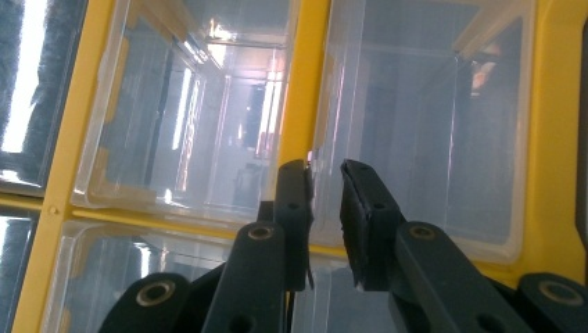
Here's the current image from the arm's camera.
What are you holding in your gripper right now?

Nothing.

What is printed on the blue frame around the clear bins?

The frame is yellow, not blue.

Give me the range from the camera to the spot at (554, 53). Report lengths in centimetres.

Depth: 9.0 cm.

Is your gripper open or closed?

Slightly open.

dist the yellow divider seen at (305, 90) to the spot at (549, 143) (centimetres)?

7.5 cm

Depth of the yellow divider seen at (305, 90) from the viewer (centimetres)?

It's roughly 9.9 cm from the lens.

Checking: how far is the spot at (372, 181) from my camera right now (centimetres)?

It's roughly 8.7 cm from the lens.

